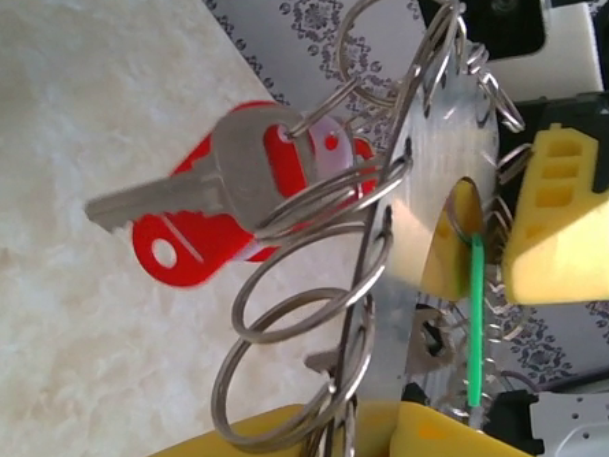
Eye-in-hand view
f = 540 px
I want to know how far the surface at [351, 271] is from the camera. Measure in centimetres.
Close to 62.1 cm.
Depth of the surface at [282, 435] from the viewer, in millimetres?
71 mm, roughly.
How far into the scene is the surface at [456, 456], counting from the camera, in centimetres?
That's 7.1 cm.
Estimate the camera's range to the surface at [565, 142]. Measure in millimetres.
The surface at [565, 142] sits about 168 mm away.
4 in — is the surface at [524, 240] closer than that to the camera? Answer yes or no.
No.
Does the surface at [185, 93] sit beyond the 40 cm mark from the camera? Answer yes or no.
Yes.
